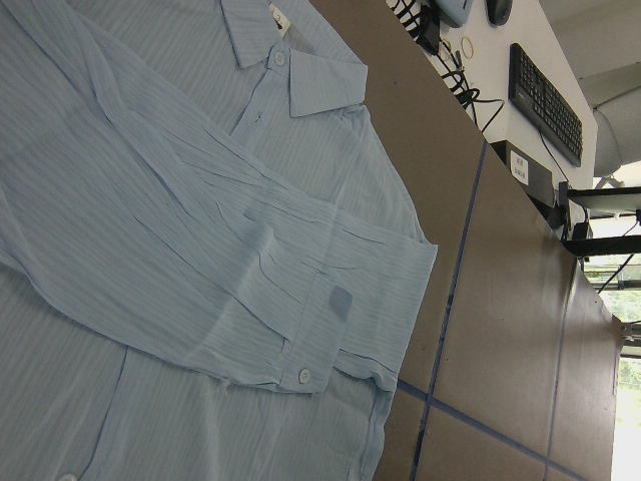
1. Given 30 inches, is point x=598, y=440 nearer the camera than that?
no
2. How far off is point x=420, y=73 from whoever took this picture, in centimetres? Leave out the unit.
60.5
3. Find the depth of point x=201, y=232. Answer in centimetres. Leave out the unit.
36.1
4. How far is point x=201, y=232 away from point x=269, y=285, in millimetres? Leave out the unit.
77
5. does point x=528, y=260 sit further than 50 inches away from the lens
no
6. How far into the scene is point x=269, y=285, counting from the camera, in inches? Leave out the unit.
15.9
